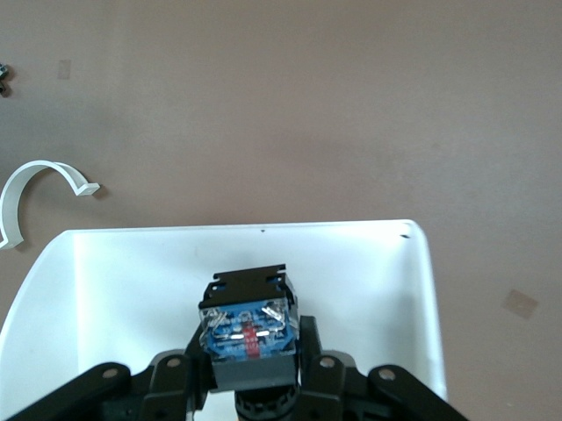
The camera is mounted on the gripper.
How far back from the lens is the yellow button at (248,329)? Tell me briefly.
12.8cm from the camera.
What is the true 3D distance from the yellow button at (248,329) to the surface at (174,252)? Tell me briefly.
Approximately 13.3cm.
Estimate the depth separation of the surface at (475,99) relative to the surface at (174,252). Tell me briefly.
The gap is 13.9cm.
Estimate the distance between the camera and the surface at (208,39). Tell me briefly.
Approximately 46.0cm.
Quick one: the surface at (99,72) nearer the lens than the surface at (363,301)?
no
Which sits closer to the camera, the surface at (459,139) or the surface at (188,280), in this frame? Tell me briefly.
The surface at (188,280) is the nearer one.
